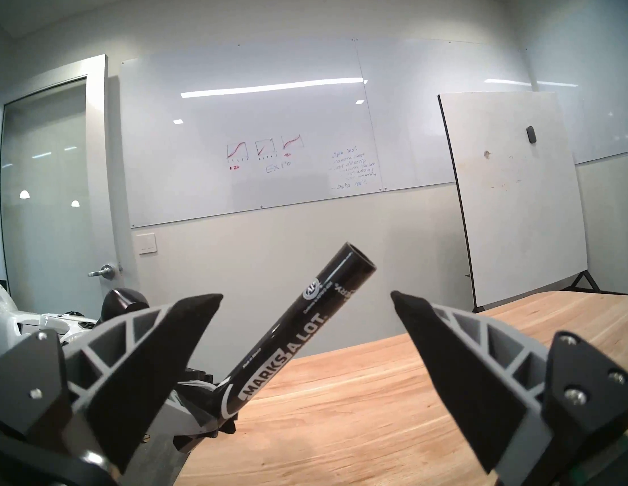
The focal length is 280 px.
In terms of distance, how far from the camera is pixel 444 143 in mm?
2046

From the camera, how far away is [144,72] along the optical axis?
5.570 feet

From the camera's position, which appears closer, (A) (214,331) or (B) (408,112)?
(A) (214,331)

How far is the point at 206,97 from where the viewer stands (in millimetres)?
1771

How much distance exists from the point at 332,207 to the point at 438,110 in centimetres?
115.9

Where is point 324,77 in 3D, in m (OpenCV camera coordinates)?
(0.083, -1.206, 1.892)

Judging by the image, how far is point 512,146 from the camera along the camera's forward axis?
180.1 cm

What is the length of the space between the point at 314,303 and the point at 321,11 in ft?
8.32

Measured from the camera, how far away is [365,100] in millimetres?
1941

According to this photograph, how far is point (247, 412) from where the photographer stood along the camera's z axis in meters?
0.45

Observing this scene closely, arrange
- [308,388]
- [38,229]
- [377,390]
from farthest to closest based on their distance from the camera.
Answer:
1. [38,229]
2. [308,388]
3. [377,390]

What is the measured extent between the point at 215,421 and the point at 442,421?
346 millimetres

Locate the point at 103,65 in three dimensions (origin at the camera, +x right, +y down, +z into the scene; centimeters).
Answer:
(-147.7, -123.3, 155.7)

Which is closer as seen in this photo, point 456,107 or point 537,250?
point 456,107

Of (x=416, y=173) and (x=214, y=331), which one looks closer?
(x=214, y=331)

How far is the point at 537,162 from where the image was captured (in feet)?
6.01

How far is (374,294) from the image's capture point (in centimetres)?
197.1

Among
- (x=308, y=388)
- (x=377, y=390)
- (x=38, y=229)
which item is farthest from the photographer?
(x=38, y=229)

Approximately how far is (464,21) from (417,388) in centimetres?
300.8

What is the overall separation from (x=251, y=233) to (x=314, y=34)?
1.56 metres

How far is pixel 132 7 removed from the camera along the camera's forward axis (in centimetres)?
165.8

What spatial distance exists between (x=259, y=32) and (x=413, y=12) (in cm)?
132.5

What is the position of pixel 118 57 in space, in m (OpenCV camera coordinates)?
(-1.443, -1.356, 1.663)
